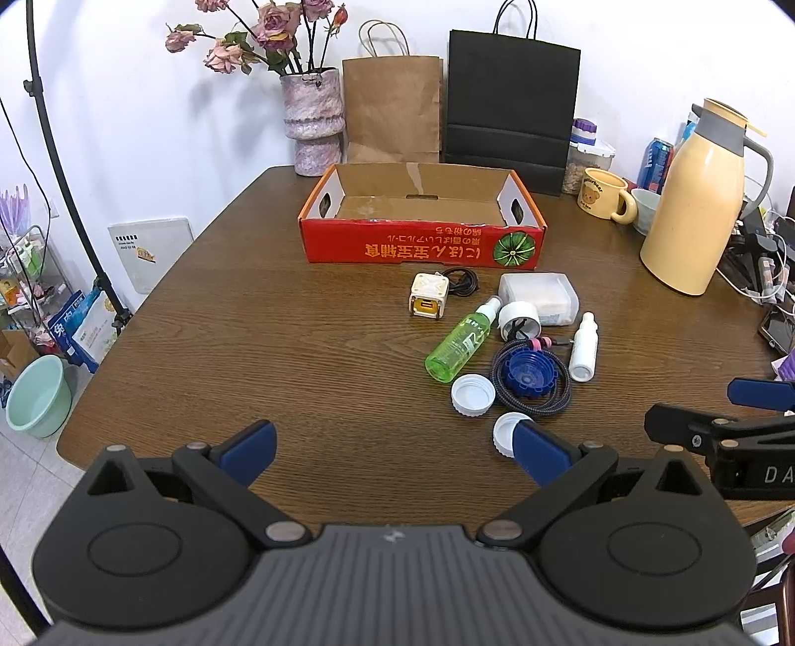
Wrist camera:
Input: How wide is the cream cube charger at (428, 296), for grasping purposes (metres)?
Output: The cream cube charger at (428, 296): about 0.040 metres.
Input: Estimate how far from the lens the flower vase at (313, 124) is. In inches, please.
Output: Close to 26.1 inches.
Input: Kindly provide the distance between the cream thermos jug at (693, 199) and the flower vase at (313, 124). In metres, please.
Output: Close to 0.703 metres.
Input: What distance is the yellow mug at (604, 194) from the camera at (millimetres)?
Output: It's roughly 602 millimetres from the lens.
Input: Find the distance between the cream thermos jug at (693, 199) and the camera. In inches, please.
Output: Roughly 15.1 inches.
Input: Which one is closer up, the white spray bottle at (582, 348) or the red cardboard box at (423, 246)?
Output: Closer: the white spray bottle
